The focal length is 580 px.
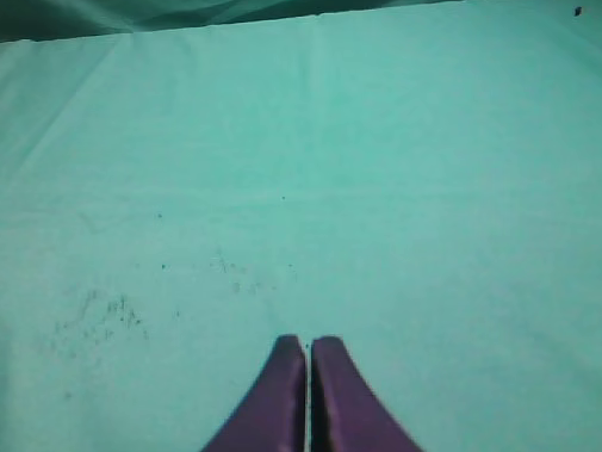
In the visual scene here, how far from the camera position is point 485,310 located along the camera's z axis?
0.29 m

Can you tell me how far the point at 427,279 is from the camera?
0.31 metres

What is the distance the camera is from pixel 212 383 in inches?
10.97

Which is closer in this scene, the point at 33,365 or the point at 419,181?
the point at 33,365

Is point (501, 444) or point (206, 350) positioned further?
point (206, 350)

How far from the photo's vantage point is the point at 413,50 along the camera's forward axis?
519 millimetres

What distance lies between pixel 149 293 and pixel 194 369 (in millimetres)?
64

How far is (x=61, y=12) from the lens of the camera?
0.69m

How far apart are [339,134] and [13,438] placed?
278 mm

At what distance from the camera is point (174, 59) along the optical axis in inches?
23.14

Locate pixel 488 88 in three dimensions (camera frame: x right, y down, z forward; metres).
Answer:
(0.145, -0.106, 0.449)

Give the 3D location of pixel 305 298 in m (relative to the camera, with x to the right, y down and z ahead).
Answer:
(0.003, 0.038, 0.311)

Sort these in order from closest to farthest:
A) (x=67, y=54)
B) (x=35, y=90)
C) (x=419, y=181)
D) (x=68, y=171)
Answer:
(x=419, y=181) < (x=68, y=171) < (x=35, y=90) < (x=67, y=54)

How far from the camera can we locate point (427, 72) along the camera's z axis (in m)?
0.48

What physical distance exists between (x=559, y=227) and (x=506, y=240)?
3.1 centimetres

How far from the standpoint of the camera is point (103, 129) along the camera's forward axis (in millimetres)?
494

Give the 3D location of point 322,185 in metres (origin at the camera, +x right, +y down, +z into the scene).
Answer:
(0.014, -0.027, 0.386)

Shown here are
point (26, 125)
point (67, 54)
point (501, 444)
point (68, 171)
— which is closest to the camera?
point (501, 444)

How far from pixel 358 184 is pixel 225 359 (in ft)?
0.49

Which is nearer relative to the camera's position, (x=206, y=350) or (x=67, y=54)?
(x=206, y=350)

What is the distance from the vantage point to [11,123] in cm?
52.9

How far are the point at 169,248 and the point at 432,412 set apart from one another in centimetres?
18.6

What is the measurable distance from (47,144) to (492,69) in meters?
0.37
